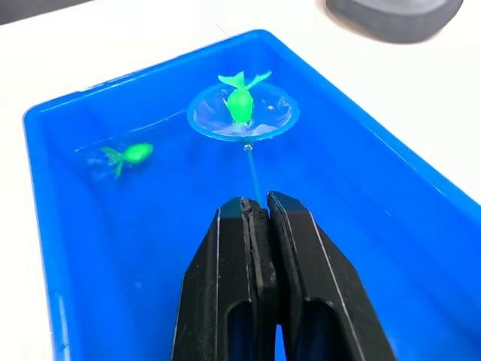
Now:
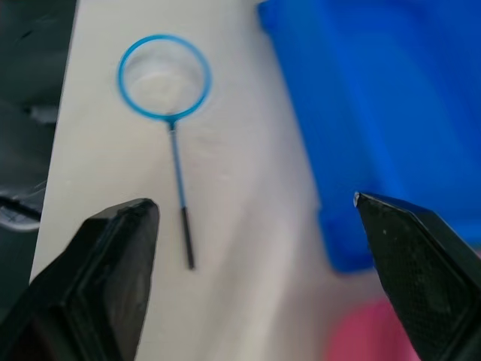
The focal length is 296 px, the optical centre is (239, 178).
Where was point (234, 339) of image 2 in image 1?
out of view
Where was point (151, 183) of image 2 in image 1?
out of view
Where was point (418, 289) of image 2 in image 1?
on the gripper
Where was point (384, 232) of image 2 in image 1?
on the gripper
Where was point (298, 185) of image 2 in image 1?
out of view
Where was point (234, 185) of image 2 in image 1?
out of view
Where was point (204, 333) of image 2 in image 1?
out of view
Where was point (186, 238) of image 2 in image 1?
out of view
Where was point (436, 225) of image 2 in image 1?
on the gripper
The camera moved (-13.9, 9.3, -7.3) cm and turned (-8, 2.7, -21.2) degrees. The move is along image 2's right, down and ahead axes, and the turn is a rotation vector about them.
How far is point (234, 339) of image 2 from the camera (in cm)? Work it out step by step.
Match in image 1: out of view, so can't triangulate
Depth by eye ~ 18.1 cm
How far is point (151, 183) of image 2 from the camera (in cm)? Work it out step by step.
Match in image 1: out of view, so can't triangulate
Depth by eye ~ 21.1 cm
